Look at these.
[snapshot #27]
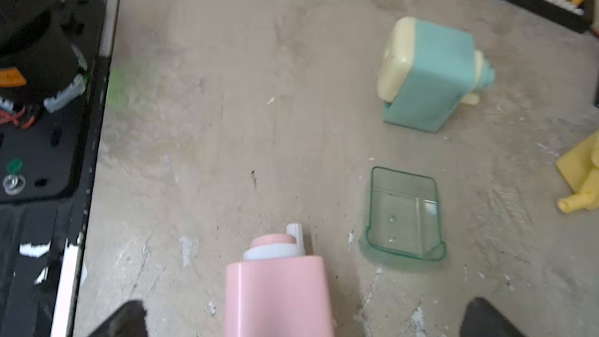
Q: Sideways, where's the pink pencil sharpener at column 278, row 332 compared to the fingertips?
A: 0.012 m to the left.
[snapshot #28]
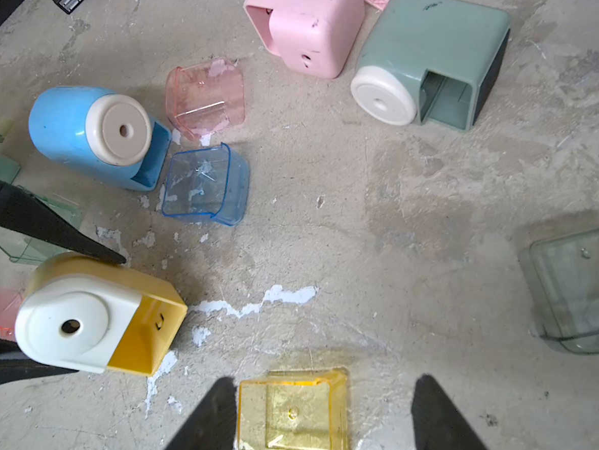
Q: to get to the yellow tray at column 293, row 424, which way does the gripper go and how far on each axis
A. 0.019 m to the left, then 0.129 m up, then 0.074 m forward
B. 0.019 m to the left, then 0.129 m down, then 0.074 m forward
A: B.
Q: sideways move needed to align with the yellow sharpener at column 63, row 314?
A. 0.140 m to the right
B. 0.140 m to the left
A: B.
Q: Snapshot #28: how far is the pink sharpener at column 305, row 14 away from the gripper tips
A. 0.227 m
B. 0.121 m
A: A.
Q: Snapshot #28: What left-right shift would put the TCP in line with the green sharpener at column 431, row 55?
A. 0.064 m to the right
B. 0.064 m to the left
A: A.
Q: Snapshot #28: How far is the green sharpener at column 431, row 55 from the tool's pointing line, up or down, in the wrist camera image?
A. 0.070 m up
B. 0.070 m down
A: A.
